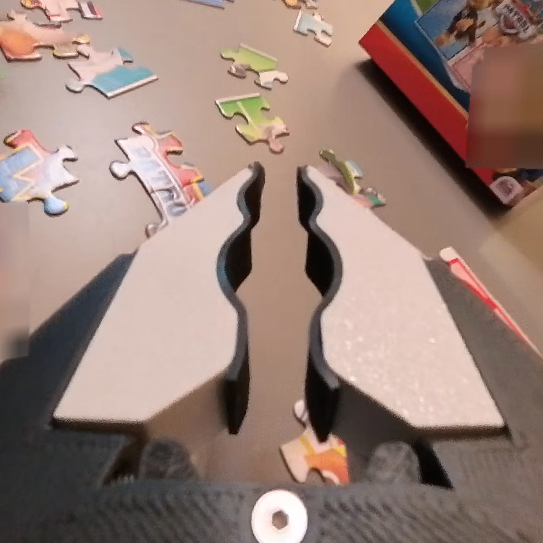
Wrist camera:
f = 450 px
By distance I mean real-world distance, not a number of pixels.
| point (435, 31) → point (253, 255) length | 9 inches. |
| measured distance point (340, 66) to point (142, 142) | 8 inches. |
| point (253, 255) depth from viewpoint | 9 inches. |
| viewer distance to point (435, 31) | 12 inches. |
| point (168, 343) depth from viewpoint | 3 inches. |
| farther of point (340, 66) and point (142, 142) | Point (340, 66). |
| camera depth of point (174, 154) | 9 inches. |
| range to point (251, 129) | 11 inches. |
